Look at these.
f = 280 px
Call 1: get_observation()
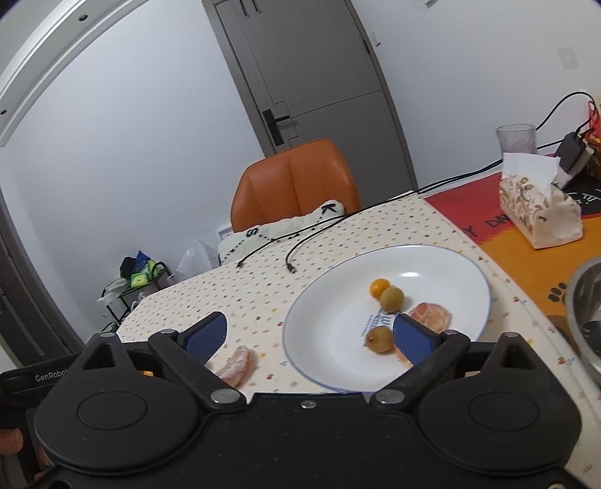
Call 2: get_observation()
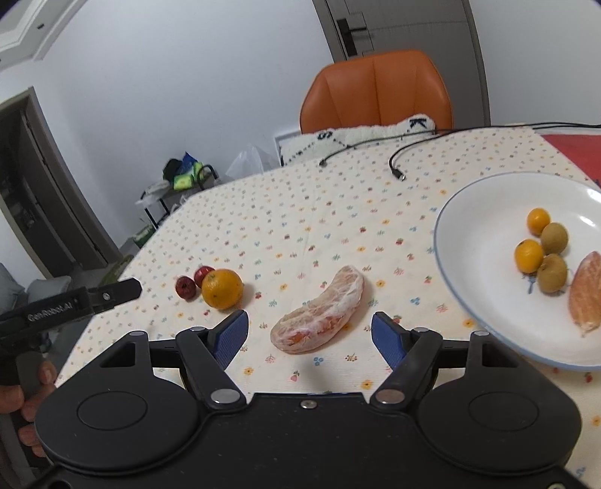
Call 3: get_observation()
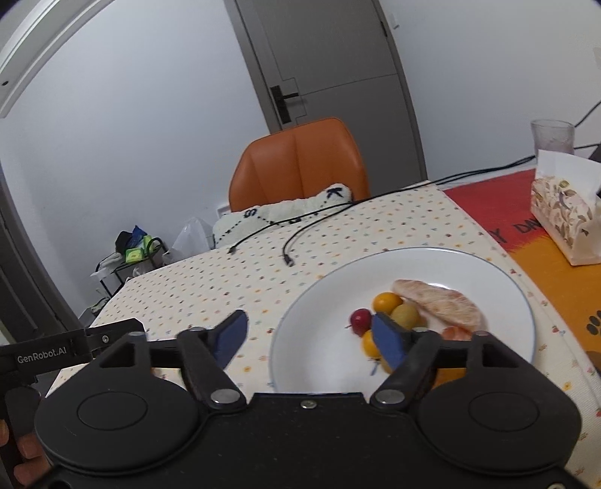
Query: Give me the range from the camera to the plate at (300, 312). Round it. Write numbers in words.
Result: ten inches
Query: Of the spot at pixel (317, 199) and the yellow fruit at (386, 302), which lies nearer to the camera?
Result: the yellow fruit at (386, 302)
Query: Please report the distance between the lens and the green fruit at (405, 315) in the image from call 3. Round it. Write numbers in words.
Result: eight inches
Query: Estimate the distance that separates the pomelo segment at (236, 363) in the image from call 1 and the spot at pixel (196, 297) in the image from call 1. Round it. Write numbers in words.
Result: eleven inches
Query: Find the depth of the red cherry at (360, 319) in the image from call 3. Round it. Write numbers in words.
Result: nine inches
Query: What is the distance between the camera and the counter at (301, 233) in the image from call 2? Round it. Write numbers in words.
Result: twelve inches
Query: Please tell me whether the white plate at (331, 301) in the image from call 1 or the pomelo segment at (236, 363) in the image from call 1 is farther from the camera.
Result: the white plate
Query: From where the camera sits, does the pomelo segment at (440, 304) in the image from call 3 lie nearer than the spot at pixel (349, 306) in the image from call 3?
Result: yes
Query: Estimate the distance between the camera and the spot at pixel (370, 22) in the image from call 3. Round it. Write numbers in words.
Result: forty-nine inches
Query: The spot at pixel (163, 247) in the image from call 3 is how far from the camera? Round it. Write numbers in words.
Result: seventy-two inches
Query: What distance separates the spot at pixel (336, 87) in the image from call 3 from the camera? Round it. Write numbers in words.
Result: fifty-seven inches
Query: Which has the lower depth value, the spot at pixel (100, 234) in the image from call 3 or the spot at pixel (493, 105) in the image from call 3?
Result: the spot at pixel (493, 105) in the image from call 3
